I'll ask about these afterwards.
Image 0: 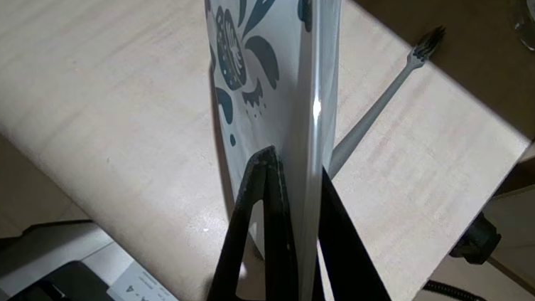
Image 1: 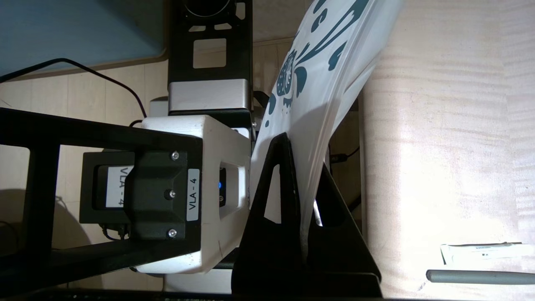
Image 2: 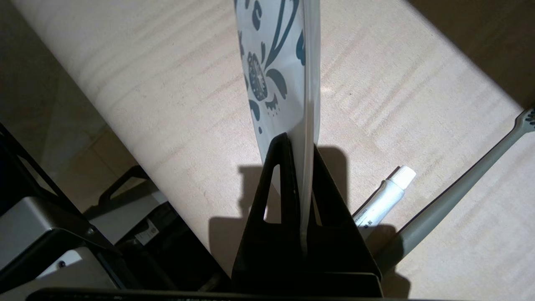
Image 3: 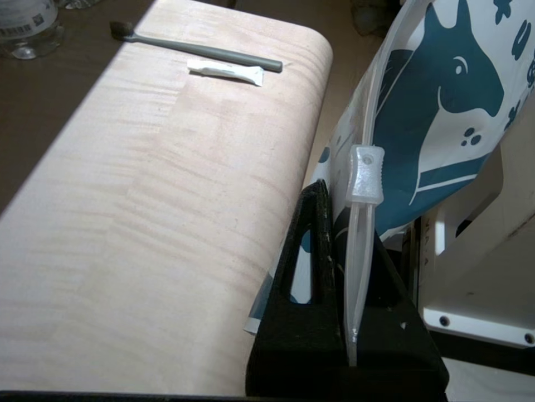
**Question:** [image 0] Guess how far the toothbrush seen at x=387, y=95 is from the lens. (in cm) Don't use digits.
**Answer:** Twenty-nine centimetres.

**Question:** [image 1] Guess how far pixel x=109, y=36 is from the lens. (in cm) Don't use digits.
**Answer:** One hundred three centimetres.

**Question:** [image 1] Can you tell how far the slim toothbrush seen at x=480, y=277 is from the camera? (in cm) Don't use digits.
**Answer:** Twenty-five centimetres.

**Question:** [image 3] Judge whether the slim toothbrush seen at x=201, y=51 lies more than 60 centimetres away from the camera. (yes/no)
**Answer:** No.

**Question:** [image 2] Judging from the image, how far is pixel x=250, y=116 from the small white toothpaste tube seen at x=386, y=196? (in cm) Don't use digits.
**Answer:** Nine centimetres.

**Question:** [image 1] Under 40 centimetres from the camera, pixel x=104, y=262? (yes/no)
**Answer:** Yes.

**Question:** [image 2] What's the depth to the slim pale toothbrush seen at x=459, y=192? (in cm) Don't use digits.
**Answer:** Fifteen centimetres.

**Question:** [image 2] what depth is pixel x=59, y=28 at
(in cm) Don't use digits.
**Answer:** Twenty centimetres.

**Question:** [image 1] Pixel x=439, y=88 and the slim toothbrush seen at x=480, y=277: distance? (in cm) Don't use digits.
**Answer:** Nineteen centimetres.

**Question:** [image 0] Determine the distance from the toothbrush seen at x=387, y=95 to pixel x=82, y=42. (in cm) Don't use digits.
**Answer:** Nineteen centimetres.

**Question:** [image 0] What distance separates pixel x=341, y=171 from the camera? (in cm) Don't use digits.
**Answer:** Twenty-seven centimetres.

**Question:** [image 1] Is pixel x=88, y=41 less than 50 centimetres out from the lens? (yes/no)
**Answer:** No.

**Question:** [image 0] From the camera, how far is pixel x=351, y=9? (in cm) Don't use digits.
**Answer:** Thirty centimetres.

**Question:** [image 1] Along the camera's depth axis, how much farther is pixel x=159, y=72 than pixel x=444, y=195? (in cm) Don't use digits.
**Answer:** Ninety-five centimetres.

